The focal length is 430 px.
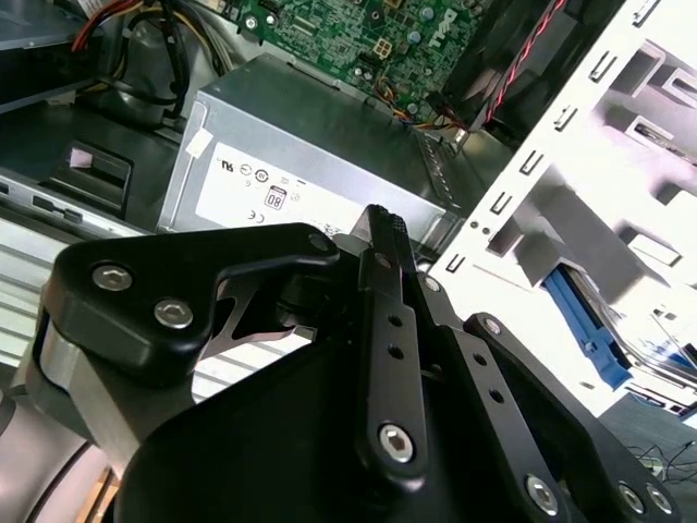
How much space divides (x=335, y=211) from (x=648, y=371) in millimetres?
232

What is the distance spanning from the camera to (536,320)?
17.92 inches

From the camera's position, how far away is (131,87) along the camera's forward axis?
13.01 inches

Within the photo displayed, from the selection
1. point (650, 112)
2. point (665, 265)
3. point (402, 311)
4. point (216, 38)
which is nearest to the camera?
point (402, 311)

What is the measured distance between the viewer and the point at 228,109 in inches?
7.72

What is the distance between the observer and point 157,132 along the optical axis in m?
0.351

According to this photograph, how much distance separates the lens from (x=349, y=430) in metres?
0.066

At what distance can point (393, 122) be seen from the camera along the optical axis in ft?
1.094

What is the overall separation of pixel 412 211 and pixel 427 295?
10.8cm

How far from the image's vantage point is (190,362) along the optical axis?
7.2 centimetres

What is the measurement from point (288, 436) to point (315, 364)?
0.019m

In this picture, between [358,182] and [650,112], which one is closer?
[358,182]

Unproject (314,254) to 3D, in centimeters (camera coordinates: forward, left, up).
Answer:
(11.0, 0.8, 0.1)

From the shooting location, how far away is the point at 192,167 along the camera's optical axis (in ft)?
0.694

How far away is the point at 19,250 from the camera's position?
43.0 cm

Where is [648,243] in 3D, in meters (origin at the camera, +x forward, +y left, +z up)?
(0.382, -0.270, 0.014)

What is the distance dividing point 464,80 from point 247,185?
5.44 inches

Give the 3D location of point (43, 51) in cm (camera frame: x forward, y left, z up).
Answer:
(25.6, 18.3, 12.4)

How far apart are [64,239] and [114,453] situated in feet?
0.626

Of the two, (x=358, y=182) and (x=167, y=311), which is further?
(x=358, y=182)

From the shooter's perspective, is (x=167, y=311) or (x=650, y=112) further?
(x=650, y=112)

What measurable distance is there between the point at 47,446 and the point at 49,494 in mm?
42

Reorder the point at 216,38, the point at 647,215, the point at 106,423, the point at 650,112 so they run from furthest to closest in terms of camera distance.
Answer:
the point at 647,215, the point at 650,112, the point at 216,38, the point at 106,423
